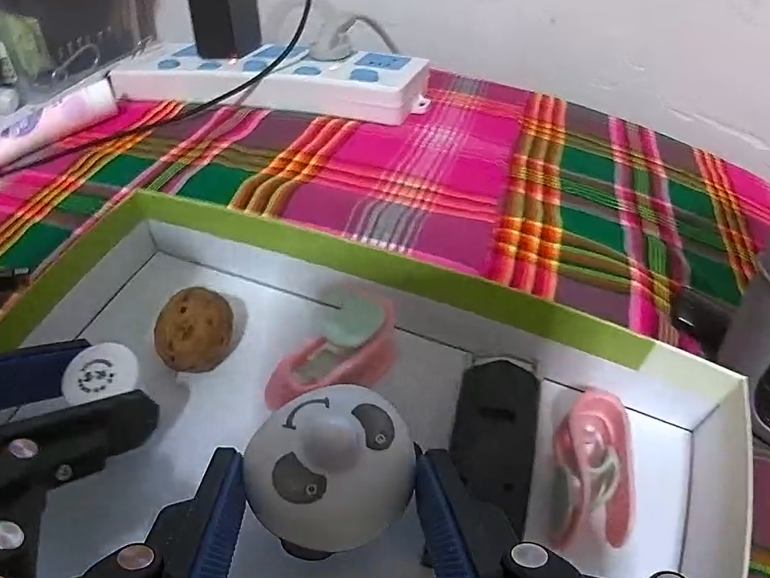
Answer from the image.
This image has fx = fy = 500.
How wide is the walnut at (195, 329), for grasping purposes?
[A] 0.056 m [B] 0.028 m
[B] 0.028 m
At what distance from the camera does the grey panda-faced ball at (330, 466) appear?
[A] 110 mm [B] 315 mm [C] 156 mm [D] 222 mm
[A] 110 mm
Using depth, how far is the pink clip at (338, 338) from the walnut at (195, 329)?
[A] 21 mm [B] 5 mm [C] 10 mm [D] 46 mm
[D] 46 mm
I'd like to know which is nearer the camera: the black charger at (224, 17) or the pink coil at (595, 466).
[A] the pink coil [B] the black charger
[A] the pink coil
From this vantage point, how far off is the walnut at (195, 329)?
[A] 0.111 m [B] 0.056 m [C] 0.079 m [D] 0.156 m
[D] 0.156 m
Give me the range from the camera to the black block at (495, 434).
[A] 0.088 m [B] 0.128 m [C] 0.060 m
[B] 0.128 m
